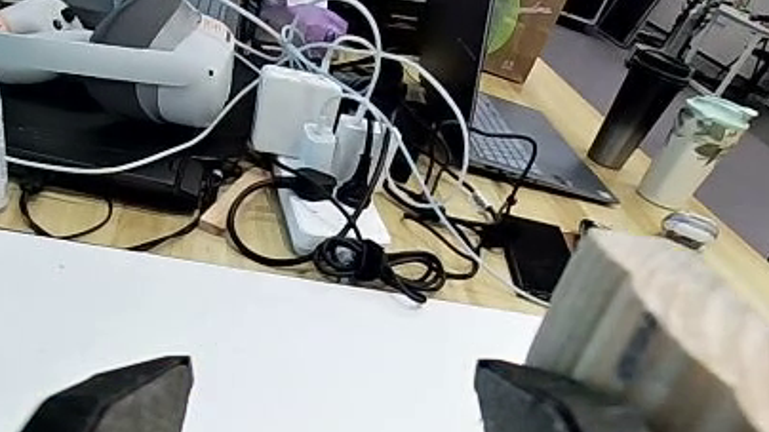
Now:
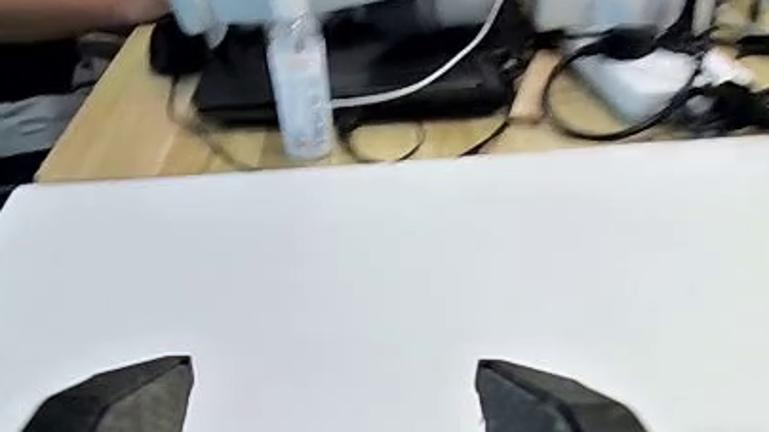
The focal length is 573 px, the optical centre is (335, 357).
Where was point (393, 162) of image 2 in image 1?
[61, 238]
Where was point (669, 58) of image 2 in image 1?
[333, 208]
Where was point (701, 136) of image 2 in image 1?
[338, 280]
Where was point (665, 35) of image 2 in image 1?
[341, 187]
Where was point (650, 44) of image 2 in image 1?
[324, 192]
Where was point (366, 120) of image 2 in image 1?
[54, 187]
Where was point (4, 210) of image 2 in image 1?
out of view
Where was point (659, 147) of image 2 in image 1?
[302, 282]
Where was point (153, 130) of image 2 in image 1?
out of view
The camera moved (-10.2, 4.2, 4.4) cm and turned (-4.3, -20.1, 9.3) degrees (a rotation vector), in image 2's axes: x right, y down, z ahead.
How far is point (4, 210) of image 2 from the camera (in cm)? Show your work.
Same point in image 1: out of view, so can't triangulate
Depth ≈ 42.8 cm
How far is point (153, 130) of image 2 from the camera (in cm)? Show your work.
Same point in image 1: out of view, so can't triangulate
Depth ≈ 51.2 cm
